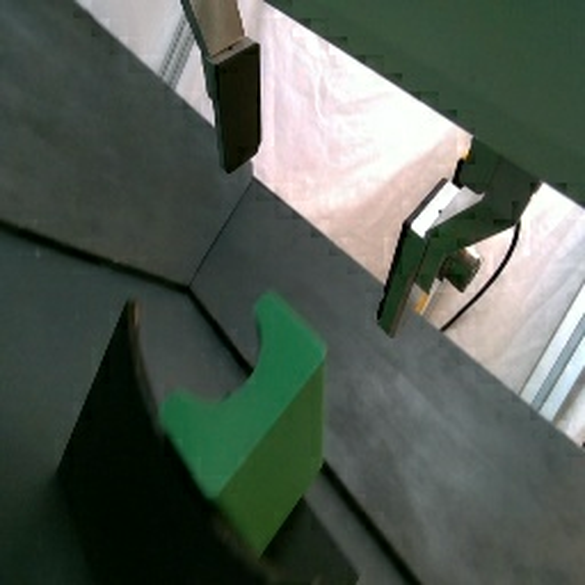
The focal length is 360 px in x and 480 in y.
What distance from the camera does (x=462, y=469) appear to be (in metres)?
0.335

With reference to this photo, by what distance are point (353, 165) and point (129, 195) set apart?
0.384m

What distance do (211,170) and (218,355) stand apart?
235 mm

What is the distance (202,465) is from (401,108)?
60.4cm

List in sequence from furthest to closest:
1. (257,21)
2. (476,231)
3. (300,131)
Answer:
1. (257,21)
2. (300,131)
3. (476,231)

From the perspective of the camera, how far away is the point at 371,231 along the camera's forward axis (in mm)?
593

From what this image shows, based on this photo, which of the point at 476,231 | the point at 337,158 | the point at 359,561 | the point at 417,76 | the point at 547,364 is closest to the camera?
the point at 417,76

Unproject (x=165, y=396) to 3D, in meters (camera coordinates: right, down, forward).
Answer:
(-0.093, 0.059, 0.276)

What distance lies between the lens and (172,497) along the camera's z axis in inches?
5.19

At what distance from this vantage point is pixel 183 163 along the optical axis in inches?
19.02

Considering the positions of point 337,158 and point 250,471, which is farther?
point 337,158

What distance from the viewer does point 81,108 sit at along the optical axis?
1.199ft

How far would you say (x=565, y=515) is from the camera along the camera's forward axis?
1.029ft

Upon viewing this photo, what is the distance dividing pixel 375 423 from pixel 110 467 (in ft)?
0.880

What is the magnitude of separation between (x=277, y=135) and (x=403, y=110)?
0.248 m

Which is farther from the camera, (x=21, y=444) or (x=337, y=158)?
(x=337, y=158)

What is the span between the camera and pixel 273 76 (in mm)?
757

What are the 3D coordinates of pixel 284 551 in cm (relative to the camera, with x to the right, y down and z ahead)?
(-0.1, 10.8, 19.8)

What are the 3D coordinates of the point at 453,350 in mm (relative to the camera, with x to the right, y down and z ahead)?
(195, 49, 413)

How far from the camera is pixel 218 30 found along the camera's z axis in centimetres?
13.5

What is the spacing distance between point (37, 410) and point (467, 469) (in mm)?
346

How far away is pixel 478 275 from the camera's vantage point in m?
0.514

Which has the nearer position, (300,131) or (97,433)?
(97,433)
